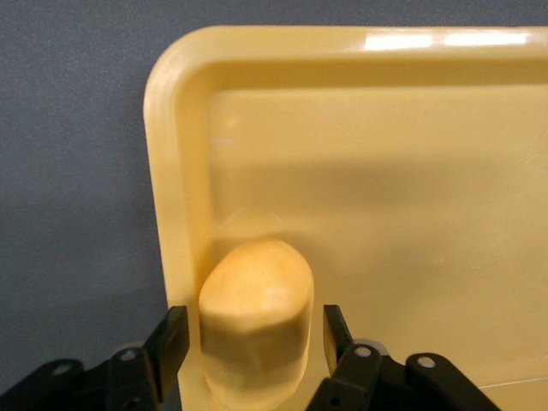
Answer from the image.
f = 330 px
which way in the cam pic up or down so the jaws face the potato
up

How far does the potato lie from the point of view of this shot?
146 mm

